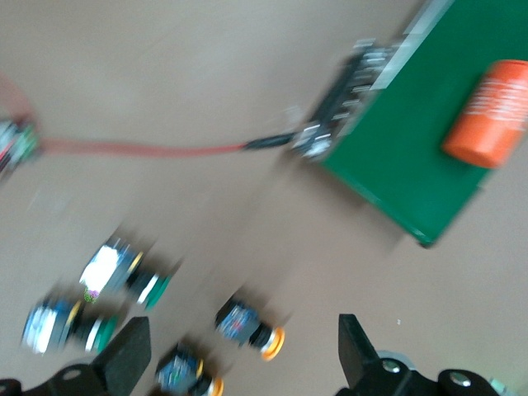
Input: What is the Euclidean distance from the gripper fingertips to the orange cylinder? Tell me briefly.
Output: Looks like 264mm.
